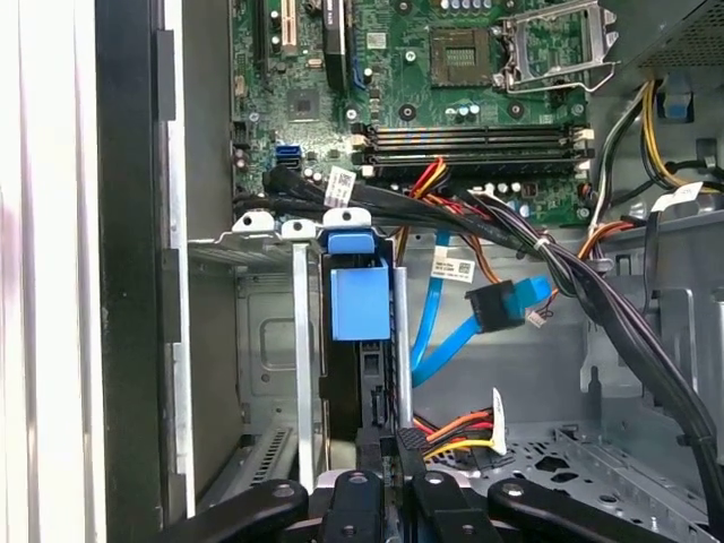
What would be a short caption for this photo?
Robot gripper inside an open desktop computer
What depth would a depth sensor at the camera report for the motherboard @ (x=373, y=79)? Answer in cm.
about 31 centimetres
From this vantage point, how far off is the spot at (x=59, y=377)? Answer in cm.
about 32 centimetres
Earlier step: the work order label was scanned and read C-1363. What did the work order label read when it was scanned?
C-1363
What's the depth to the disk @ (x=360, y=303)? Answer in cm.
about 16 centimetres
Looking at this photo, what's the depth of the spot at (x=187, y=493)? Answer in cm.
about 15 centimetres
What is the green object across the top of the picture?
It is a computer circuit board.
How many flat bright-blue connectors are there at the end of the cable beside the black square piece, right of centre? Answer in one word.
One
